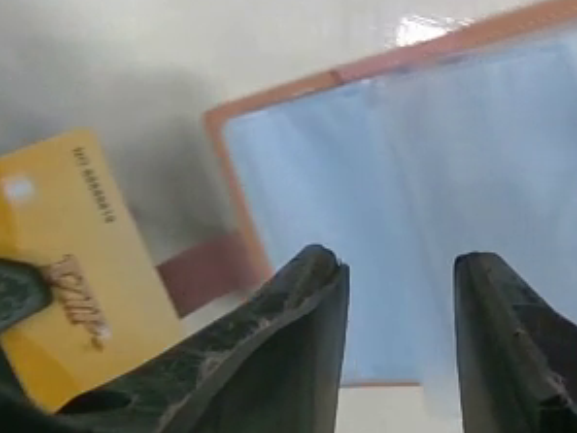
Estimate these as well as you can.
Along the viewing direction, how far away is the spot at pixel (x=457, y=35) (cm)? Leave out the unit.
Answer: 19.5
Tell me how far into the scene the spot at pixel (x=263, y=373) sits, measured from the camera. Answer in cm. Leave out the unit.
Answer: 8.6
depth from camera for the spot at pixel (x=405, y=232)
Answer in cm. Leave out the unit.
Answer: 22.3
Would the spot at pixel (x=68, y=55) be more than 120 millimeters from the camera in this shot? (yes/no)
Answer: yes
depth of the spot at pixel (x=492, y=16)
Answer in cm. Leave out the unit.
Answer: 18.7
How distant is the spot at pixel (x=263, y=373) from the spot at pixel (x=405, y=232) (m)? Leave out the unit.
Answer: 0.142
